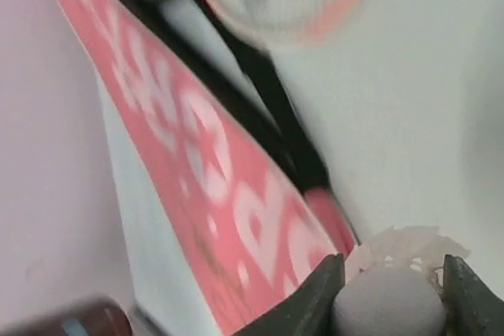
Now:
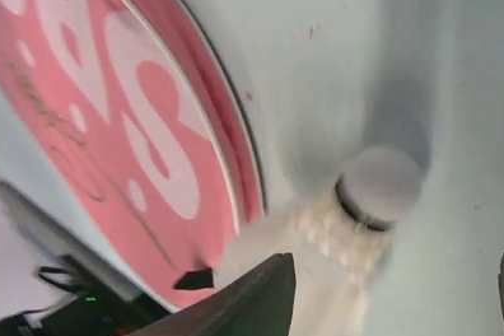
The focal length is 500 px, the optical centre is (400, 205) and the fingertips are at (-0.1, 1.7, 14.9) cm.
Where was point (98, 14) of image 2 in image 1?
[288, 217]
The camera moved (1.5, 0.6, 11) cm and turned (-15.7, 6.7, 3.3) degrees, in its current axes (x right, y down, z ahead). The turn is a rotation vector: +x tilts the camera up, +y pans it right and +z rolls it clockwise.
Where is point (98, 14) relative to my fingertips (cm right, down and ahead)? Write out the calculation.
Match in image 1: (288, 217)
Lens distortion: small
With the camera's turn undone = (288, 217) rotated by (15.7, -6.7, -3.3) degrees = (217, 84)
Shift in x = 217 - 98 = 119 px
Pixels from centre = 217 - 400 = -183 px
Depth = (focal length * move right - pixels from centre * move ahead) / shift = (500 * 1.5 - (-183) * 11) / 119 = (750 - (-2013)) / 119 = 2763 / 119 = 23.2 cm
Right of the camera ~ -14.2 cm
Down from the camera ~ -9.0 cm
Offset = (right, down, depth) - fingertips = (-14.2, -9.0, 23.2) - (-0.1, 1.7, 14.9) = (-14.1, -10.7, 8.3) cm
If I closed now, would that point be between the fingertips? no
